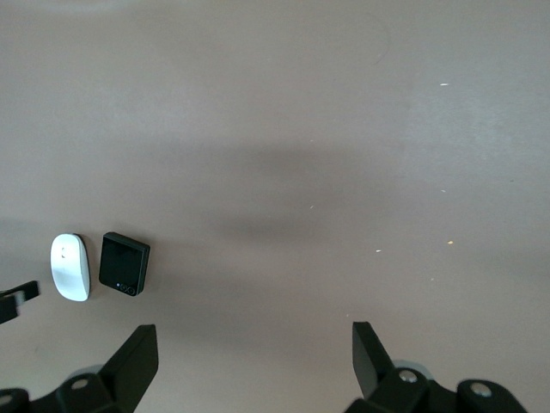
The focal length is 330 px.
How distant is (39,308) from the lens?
0.579 meters

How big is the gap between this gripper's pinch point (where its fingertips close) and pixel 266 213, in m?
0.280

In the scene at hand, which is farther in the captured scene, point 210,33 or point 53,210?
point 53,210

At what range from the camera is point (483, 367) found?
1.326 feet

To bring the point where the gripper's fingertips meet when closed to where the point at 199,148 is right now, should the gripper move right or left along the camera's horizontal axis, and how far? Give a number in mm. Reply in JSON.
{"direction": "left", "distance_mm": 93}

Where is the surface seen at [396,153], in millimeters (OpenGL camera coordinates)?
(138, 63, -385)

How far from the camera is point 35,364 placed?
60.8 centimetres

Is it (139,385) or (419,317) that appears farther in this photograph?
(419,317)

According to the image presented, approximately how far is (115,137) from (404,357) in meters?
0.497

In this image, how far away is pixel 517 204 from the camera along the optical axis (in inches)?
14.27

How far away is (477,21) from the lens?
0.341m

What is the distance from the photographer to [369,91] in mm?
380

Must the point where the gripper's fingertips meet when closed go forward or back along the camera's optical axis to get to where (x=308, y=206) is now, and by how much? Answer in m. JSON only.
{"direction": "forward", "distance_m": 0.259}

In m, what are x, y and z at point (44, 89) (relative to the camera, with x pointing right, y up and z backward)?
(-0.348, 0.176, -0.492)

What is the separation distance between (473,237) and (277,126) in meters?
0.267

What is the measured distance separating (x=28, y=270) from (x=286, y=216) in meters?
0.472

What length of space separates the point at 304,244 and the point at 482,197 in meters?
0.213

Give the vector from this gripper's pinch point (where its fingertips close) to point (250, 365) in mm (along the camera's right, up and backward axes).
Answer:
(-29, -172, -325)

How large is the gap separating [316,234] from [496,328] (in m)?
0.240

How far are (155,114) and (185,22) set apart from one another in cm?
12.3

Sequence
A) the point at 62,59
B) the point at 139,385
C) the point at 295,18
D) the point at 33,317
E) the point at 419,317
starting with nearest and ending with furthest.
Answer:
1. the point at 139,385
2. the point at 295,18
3. the point at 419,317
4. the point at 62,59
5. the point at 33,317

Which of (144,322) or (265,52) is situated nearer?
(265,52)

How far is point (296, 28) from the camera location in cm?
38.7

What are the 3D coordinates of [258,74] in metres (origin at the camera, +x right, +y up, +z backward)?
(-0.023, 0.164, -0.408)

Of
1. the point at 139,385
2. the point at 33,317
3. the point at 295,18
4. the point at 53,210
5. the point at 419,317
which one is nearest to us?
the point at 139,385

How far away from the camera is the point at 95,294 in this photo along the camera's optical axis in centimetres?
54.0

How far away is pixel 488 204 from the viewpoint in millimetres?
370
